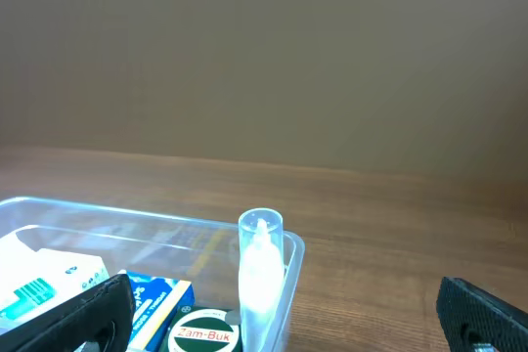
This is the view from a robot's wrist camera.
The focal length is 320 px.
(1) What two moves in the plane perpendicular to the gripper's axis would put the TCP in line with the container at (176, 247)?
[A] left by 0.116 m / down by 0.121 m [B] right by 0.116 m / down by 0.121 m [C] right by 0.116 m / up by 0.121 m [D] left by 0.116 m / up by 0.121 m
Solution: A
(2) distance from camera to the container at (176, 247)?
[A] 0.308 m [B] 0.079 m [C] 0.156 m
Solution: A
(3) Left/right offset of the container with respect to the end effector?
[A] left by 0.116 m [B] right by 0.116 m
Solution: A
